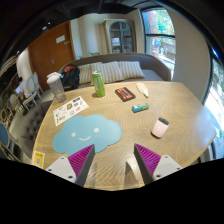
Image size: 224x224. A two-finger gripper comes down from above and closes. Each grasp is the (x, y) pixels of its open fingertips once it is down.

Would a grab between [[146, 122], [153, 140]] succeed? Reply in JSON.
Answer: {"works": false, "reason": "slips"}

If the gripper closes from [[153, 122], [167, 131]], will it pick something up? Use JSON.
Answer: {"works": true}

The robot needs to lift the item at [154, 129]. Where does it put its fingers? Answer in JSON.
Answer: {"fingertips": [[152, 124], [167, 132]]}

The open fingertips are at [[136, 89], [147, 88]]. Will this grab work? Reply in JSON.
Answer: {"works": true}

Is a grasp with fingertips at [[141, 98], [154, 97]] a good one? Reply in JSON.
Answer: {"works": false, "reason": "misses"}

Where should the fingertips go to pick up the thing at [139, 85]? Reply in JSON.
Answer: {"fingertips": [[136, 90], [148, 89]]}

